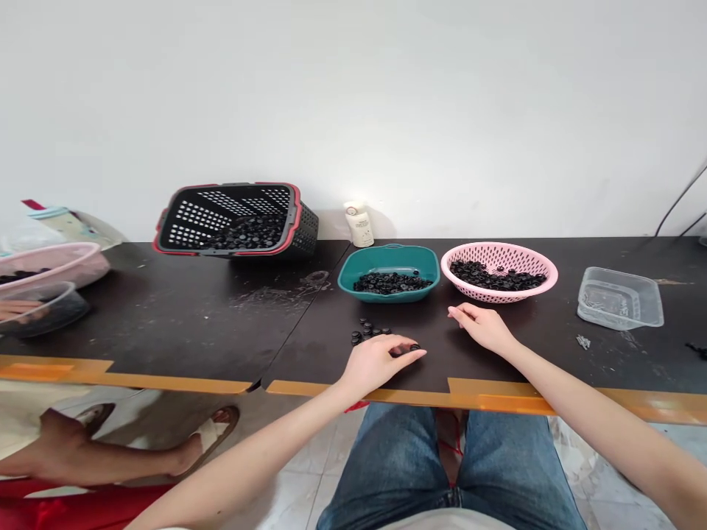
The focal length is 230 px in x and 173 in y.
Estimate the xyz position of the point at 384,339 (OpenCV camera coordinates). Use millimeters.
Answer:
(48, 151, 350)

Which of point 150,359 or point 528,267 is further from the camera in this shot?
point 150,359

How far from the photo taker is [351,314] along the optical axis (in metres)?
0.50

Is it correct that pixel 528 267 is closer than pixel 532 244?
Yes

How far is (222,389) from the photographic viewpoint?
42.8cm

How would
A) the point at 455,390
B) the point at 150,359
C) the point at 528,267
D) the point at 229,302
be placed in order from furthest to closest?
the point at 229,302 > the point at 150,359 > the point at 528,267 > the point at 455,390

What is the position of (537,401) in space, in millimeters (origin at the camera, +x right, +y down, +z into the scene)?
(254, 254, 277)

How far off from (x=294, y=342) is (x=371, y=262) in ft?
0.93

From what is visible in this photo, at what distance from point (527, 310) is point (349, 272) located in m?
0.40

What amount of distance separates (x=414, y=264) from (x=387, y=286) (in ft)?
0.38

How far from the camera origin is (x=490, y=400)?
0.30 metres

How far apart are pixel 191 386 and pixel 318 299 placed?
269 mm

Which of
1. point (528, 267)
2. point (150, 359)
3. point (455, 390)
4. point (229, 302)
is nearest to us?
point (455, 390)

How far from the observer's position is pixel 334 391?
1.058 ft

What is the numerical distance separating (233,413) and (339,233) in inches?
42.29

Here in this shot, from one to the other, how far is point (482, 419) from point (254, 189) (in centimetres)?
85.9

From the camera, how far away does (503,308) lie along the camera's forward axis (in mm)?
434

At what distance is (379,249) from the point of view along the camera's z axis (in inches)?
23.08

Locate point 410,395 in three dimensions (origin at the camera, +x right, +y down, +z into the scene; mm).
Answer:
(86, 258, 336)

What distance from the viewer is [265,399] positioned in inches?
44.79

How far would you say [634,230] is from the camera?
0.52 metres

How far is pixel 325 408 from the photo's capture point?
305mm
